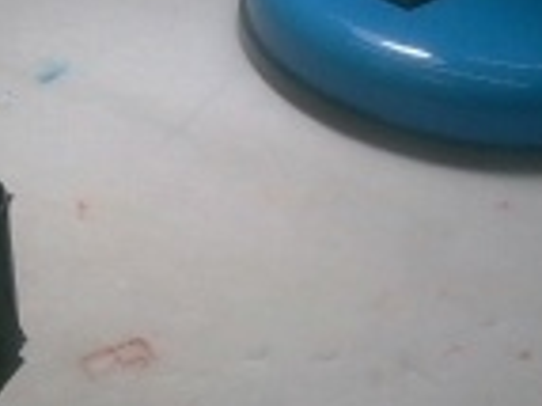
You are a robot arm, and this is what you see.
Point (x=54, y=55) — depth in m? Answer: 0.243 meters.
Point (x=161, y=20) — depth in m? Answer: 0.262 meters.
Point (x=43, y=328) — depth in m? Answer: 0.165 meters.
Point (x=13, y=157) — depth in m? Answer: 0.207 meters.
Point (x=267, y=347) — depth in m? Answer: 0.165 meters.
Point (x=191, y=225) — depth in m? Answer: 0.191 meters.
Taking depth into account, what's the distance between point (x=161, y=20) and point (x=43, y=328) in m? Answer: 0.128 meters.
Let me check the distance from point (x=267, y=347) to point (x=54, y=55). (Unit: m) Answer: 0.124 meters.
